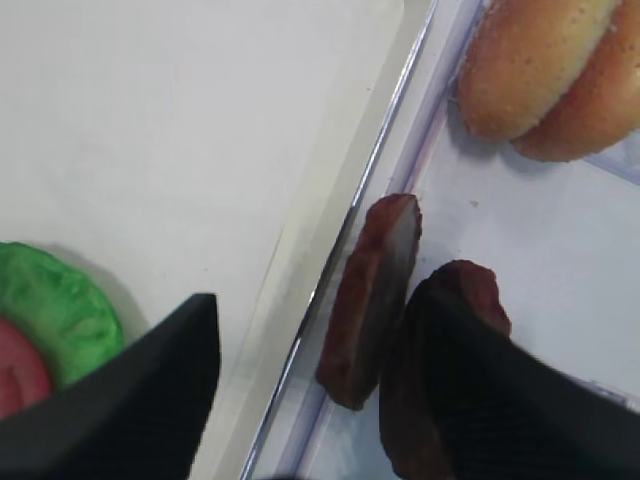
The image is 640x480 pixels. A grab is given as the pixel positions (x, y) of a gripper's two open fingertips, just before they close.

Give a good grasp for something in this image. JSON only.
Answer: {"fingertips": [[301, 278], [412, 308]]}

